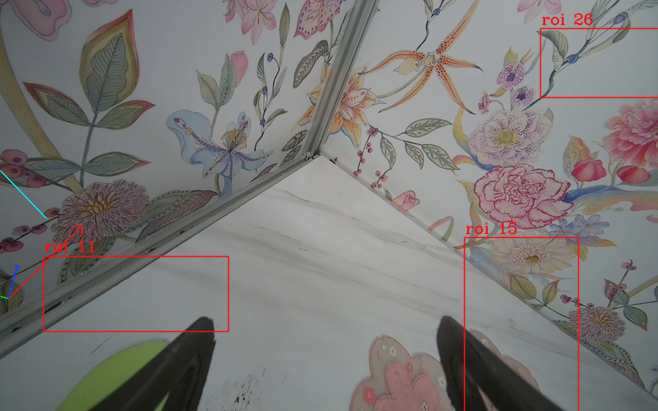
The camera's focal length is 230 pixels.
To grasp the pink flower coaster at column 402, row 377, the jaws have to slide right.
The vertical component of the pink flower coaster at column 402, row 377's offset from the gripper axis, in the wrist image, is 23.1 cm down.
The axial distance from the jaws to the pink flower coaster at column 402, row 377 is 10.5 cm.
